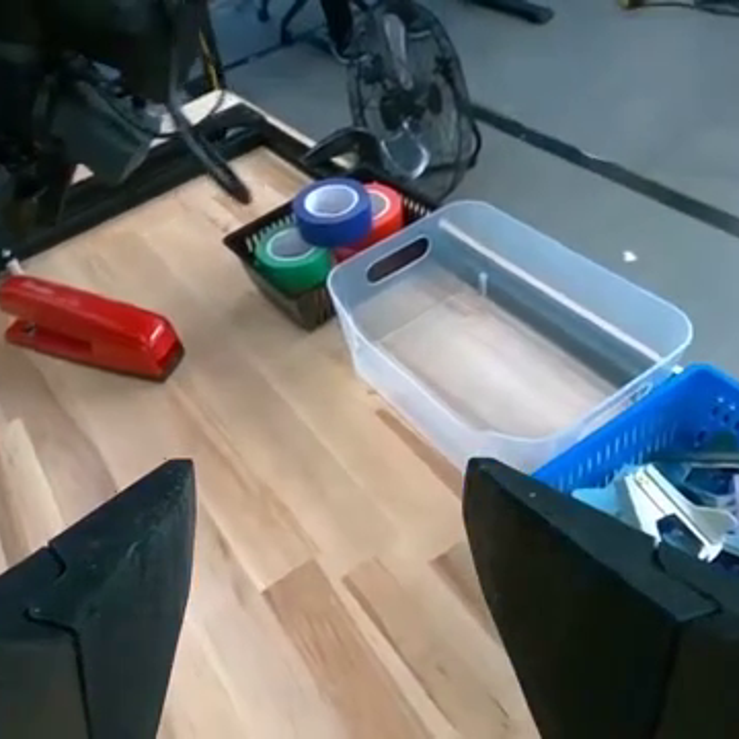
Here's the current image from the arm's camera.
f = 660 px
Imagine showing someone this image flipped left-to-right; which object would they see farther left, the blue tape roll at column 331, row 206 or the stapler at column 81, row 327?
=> the blue tape roll
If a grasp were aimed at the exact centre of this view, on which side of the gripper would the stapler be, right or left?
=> left
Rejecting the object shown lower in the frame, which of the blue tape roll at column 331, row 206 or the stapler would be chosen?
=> the blue tape roll
